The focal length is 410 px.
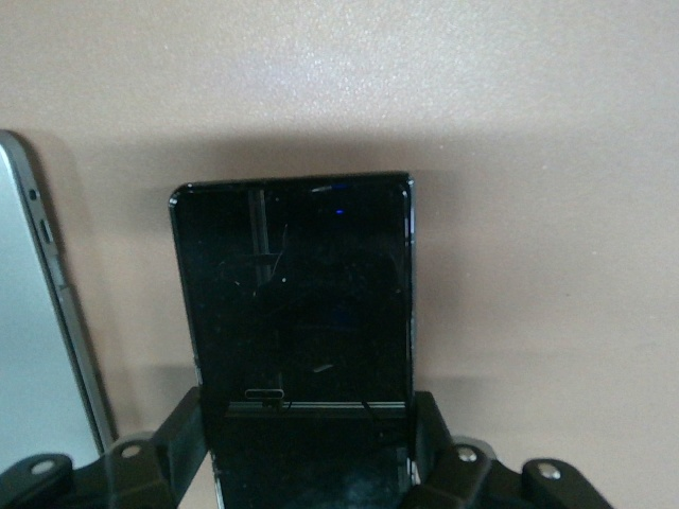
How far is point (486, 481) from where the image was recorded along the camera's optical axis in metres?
0.100

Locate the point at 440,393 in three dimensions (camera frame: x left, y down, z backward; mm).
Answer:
(-37, 52, -154)

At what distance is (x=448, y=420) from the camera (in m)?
0.157

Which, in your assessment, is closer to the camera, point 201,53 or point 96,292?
point 201,53

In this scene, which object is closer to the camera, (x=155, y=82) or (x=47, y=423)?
(x=155, y=82)

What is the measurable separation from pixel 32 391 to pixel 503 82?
7.68 inches

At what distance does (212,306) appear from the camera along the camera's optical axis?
12.6cm

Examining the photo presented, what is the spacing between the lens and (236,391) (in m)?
0.134

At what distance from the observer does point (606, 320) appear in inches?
5.56

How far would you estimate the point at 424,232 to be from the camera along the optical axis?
13.5 cm

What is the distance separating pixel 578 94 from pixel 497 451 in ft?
0.430

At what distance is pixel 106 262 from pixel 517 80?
14.7 cm

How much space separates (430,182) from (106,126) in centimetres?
10.4

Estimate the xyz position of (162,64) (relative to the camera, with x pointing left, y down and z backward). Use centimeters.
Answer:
(5.4, -5.8, -12.3)

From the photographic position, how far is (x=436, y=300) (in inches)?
5.60

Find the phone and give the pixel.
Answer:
[292,287]

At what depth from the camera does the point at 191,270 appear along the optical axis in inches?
4.81
